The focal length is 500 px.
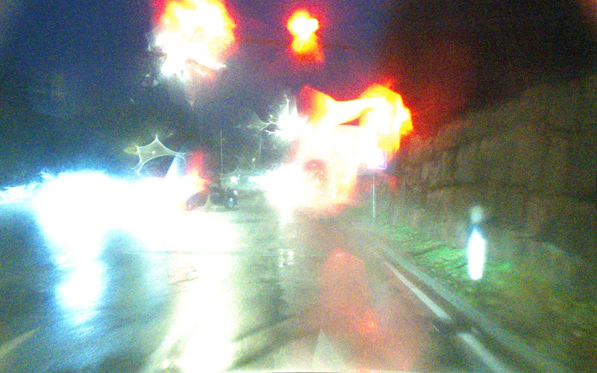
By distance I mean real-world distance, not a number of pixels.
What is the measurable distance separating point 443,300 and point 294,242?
5931 millimetres

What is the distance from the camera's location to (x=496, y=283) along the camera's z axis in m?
6.60

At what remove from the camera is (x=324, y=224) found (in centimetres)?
1643

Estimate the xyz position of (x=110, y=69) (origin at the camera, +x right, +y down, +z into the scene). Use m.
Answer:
(-9.41, -5.29, 24.51)

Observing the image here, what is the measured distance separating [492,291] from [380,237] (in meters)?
6.45

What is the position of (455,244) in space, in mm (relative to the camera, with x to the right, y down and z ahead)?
(2731, 1052, 9030)

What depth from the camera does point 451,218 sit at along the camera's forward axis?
9.91 m

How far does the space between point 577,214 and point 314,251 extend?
19.4 feet

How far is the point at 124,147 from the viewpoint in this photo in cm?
2521

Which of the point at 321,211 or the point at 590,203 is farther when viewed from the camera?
the point at 321,211

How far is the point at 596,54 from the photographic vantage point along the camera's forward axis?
45.2 feet

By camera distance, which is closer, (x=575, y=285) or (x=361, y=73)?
(x=575, y=285)

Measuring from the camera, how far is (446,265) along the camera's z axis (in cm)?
801

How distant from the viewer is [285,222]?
77.1m

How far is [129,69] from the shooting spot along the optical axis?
81.3ft

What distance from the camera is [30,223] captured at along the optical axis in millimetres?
16056

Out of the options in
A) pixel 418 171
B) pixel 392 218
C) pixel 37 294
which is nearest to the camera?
pixel 37 294

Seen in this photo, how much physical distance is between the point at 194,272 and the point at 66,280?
1.90 meters

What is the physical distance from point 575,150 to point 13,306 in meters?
6.84

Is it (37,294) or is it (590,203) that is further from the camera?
(37,294)

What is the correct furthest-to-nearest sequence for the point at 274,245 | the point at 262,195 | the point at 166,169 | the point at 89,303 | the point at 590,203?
the point at 262,195
the point at 166,169
the point at 274,245
the point at 89,303
the point at 590,203

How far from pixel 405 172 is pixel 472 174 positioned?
7066 mm

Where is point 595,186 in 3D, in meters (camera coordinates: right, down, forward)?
(3.15, 0.04, 5.41)
